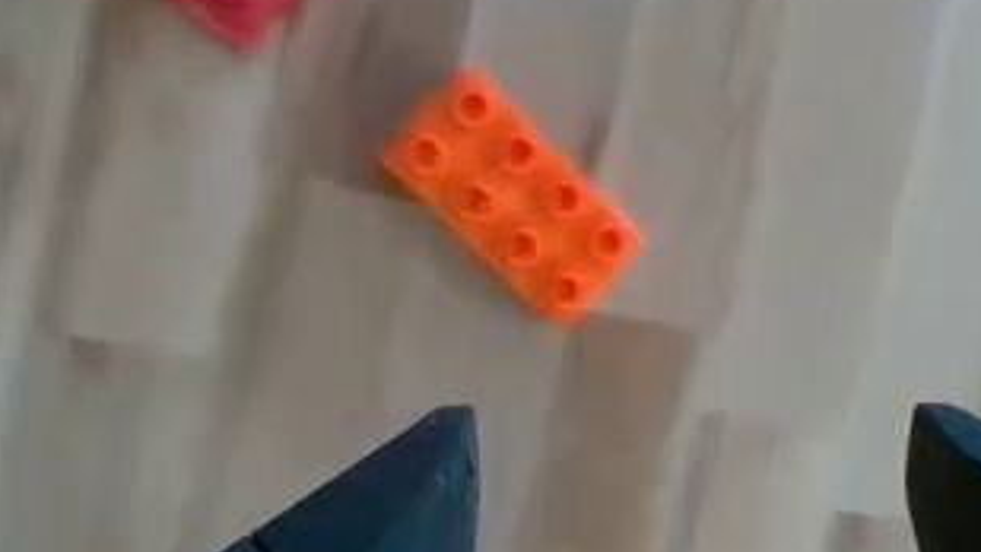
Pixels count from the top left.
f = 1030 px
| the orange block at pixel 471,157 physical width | 3.2 cm |
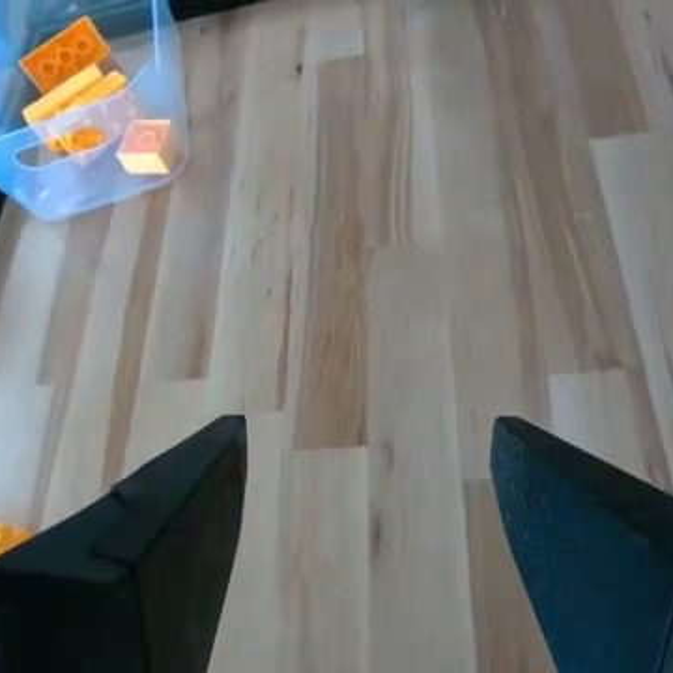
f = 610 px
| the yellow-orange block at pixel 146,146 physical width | 3.4 cm |
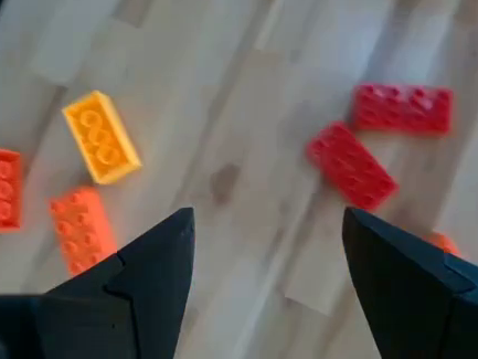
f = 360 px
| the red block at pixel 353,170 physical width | 3.2 cm |
